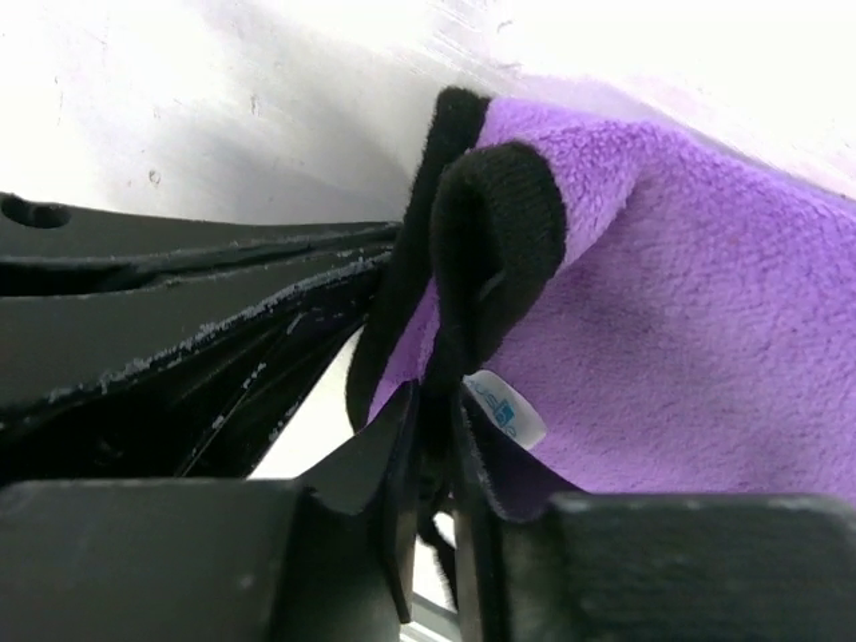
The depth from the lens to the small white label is 5.4 inches.
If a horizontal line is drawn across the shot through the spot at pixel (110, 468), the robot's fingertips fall above it.
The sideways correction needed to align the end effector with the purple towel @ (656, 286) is 1.9 inches right.
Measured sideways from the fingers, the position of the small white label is 0.5 inches right.
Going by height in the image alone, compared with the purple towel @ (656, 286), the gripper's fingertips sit lower.
